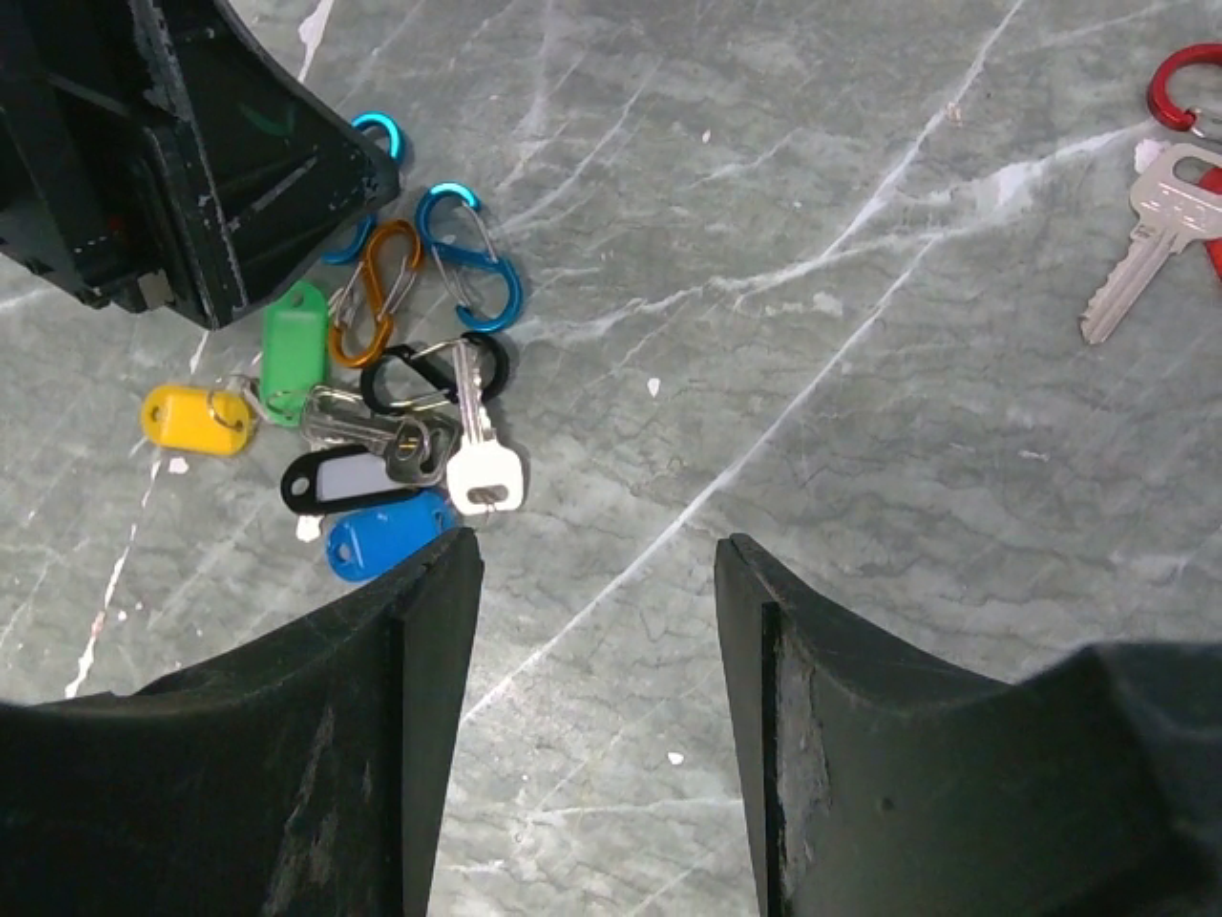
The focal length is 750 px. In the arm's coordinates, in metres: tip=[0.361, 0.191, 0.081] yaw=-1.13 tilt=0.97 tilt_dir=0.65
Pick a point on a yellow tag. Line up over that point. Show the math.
Yellow tag: pixel (176, 419)
Spot straight below the gripper: (686, 524)
Error right in the image ≈ -0.184 m
Error up in the image ≈ 0.035 m
Image right, in the arm's axes = (cos(yaw), sin(yaw)) = (cos(-1.13), sin(-1.13)) = (0.427, -0.904)
Image up, in the arm's axes = (-sin(yaw), cos(yaw)) = (0.904, 0.427)
Move = error right × image right + error up × image up = -0.184 × (0.427, -0.904) + 0.035 × (0.904, 0.427) = (-0.047, 0.181) m
New position = tip + move = (0.361, 0.191) + (-0.047, 0.181) = (0.314, 0.372) m
Distance to move = √((-0.047)² + 0.181²) = 0.187 m
Lined up before the move (within 0.02 m)? 0.187 ≥ 0.02, so no
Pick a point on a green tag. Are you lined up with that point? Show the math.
Green tag: pixel (294, 319)
Spot straight below the gripper: (686, 524)
Error right in the image ≈ -0.132 m
Error up in the image ≈ 0.067 m
Image right, in the arm's axes = (cos(yaw), sin(yaw)) = (cos(-1.13), sin(-1.13)) = (0.427, -0.904)
Image up, in the arm's axes = (-sin(yaw), cos(yaw)) = (0.904, 0.427)
Move = error right × image right + error up × image up = -0.132 × (0.427, -0.904) + 0.067 × (0.904, 0.427) = (0.004, 0.148) m
New position = tip + move = (0.361, 0.191) + (0.004, 0.148) = (0.365, 0.339) m
Distance to move = √(0.004² + 0.148²) = 0.148 m
Lined up (within 0.02 m)? 0.148 ≥ 0.02, so no
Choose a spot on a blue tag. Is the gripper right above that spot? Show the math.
Blue tag: pixel (375, 539)
Spot straight below the gripper: (686, 524)
Error right in the image ≈ -0.099 m
Error up in the image ≈ -0.006 m
Image right, in the arm's axes = (cos(yaw), sin(yaw)) = (cos(-1.13), sin(-1.13)) = (0.427, -0.904)
Image up, in the arm's axes = (-sin(yaw), cos(yaw)) = (0.904, 0.427)
Move = error right × image right + error up × image up = -0.099 × (0.427, -0.904) + (-0.006) × (0.904, 0.427) = (-0.048, 0.087) m
New position = tip + move = (0.361, 0.191) + (-0.048, 0.087) = (0.313, 0.278) m
Distance to move = √((-0.048)² + 0.087²) = 0.099 m
Lined up (within 0.02 m)? 0.099 ≥ 0.02, so no
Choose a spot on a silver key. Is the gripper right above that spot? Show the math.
Silver key: pixel (1177, 211)
Spot straight below the gripper: (686, 524)
Error right in the image ≈ 0.125 m
Error up in the image ≈ 0.079 m
Image right, in the arm's axes = (cos(yaw), sin(yaw)) = (cos(-1.13), sin(-1.13)) = (0.427, -0.904)
Image up, in the arm's axes = (-sin(yaw), cos(yaw)) = (0.904, 0.427)
Move = error right × image right + error up × image up = 0.125 × (0.427, -0.904) + 0.079 × (0.904, 0.427) = (0.125, -0.079) m
New position = tip + move = (0.361, 0.191) + (0.125, -0.079) = (0.486, 0.112) m
Distance to move = √(0.125² + (-0.079)²) = 0.148 m
Lined up (within 0.02 m)? 0.148 ≥ 0.02, so no
